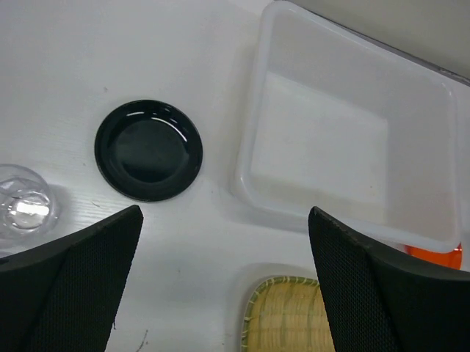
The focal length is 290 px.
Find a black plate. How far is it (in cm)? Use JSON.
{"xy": [147, 143], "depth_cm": 41.8}
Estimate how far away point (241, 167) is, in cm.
33.3
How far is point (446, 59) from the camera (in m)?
0.72
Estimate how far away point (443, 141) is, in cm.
48.7
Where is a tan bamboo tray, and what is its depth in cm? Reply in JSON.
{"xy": [286, 320], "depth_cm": 45.2}
